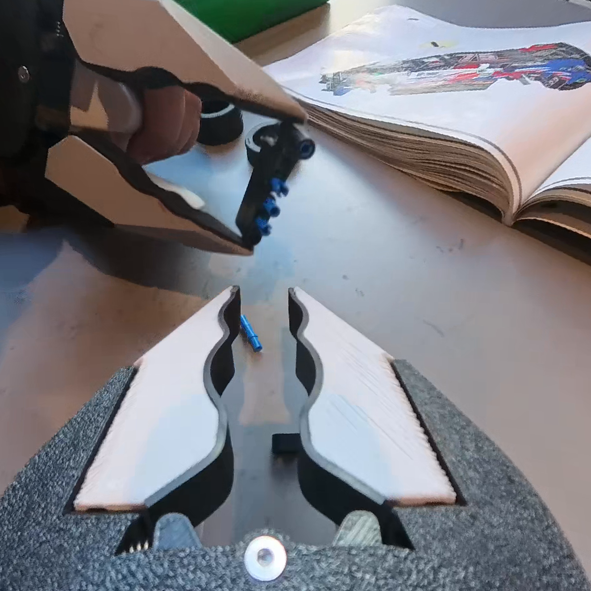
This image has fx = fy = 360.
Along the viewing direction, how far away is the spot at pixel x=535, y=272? It's 8.4 in away.
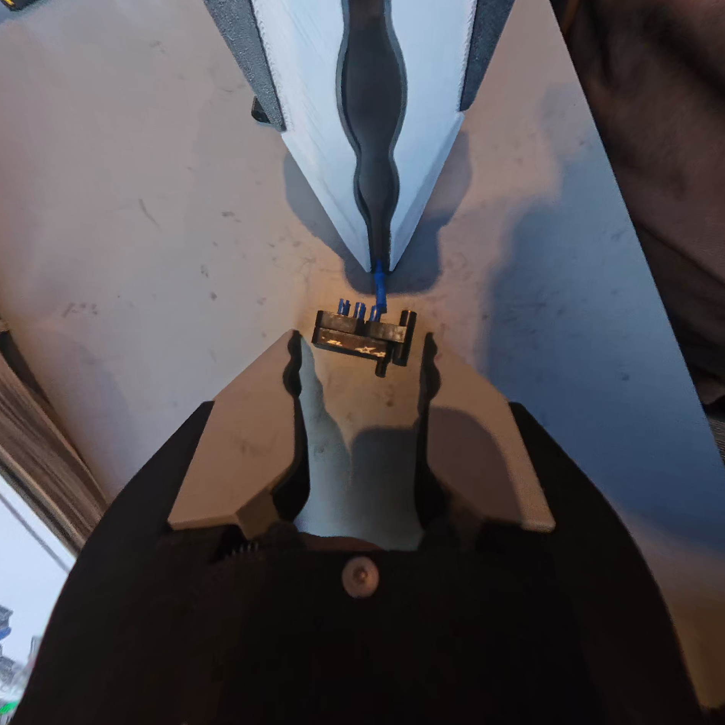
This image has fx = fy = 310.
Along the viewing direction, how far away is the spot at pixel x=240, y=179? It's 6.2 in away.
